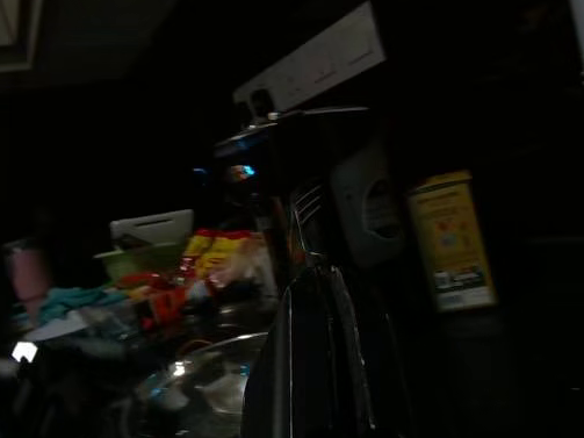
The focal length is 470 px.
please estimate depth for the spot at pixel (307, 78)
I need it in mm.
Approx. 745mm.

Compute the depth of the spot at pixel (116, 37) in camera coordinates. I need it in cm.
Approx. 96.0cm.

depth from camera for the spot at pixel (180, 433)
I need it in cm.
Approx. 30.9cm.

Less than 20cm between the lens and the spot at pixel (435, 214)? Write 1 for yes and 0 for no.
0

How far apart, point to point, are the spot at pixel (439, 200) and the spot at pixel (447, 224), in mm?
Approx. 27mm.

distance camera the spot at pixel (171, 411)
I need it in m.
Approx. 0.331m.

